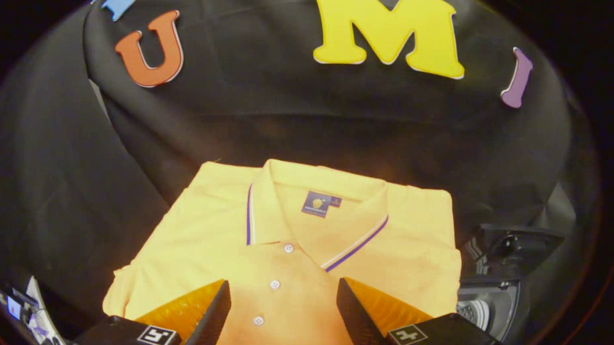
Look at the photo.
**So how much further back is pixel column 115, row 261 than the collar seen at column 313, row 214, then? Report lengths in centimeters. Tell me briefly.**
39.1 centimeters farther.

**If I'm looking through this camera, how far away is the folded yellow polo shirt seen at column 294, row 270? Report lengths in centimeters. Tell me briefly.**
17.2 centimeters or so.

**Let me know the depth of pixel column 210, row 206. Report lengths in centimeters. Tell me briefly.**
24.3 centimeters or so.

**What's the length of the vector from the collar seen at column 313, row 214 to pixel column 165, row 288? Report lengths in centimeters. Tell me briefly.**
Somewhere around 18.6 centimeters.

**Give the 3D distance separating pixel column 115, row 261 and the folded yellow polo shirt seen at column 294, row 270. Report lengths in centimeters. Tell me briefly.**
Somewhere around 107.0 centimeters.

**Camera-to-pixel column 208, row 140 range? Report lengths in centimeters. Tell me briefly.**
Maybe 64.7 centimeters.

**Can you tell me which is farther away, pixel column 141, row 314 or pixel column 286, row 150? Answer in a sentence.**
Pixel column 286, row 150 is more distant.

